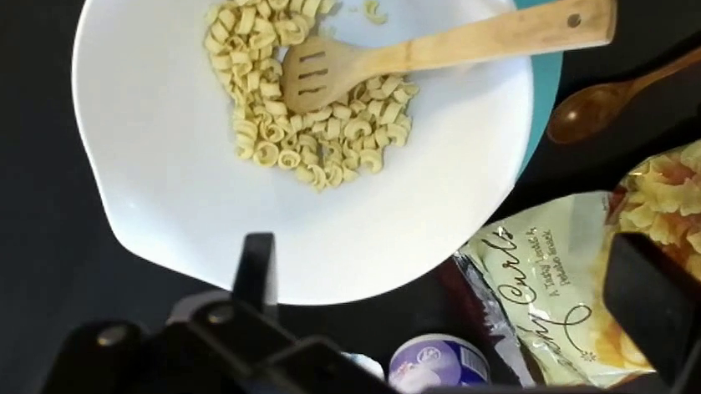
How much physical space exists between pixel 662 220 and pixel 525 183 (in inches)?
4.43

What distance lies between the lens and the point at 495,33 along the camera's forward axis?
337 millimetres

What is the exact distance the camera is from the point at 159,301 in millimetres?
675

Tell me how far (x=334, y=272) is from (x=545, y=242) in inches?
7.94

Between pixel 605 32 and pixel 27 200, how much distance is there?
575 millimetres

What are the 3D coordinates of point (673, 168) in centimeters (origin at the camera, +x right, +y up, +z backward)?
(26.5, 2.4, -51.4)

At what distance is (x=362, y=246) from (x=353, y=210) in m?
0.045

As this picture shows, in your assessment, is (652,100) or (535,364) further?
(535,364)

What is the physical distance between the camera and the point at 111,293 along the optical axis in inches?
26.72

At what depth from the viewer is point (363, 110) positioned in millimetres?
517

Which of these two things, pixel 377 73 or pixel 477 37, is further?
pixel 377 73

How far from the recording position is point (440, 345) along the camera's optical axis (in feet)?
2.060

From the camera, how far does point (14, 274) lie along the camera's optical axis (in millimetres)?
683

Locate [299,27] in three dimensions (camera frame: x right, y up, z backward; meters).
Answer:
(-0.040, 0.133, -0.480)

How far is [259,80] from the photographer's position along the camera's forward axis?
1.669 ft

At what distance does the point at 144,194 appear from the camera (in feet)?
1.454

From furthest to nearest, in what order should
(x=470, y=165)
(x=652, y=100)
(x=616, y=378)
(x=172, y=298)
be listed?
(x=172, y=298), (x=616, y=378), (x=652, y=100), (x=470, y=165)
